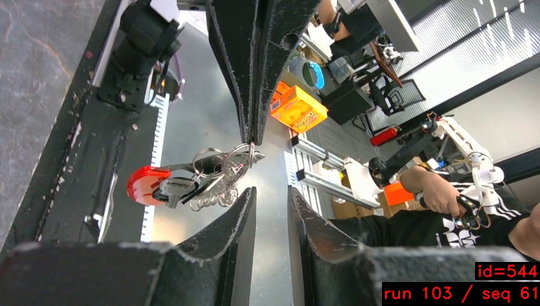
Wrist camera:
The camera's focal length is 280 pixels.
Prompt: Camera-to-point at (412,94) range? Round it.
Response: 369 cm

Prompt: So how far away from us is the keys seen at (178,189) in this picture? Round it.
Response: 20 cm

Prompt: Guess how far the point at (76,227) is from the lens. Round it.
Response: 34 cm

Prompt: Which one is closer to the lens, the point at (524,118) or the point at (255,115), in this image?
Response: the point at (255,115)

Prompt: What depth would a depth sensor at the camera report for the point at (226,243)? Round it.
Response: 7 cm

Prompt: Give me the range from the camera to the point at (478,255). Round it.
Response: 3 cm

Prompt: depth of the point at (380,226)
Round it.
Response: 103 cm

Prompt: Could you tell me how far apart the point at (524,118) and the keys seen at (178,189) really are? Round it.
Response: 431 cm

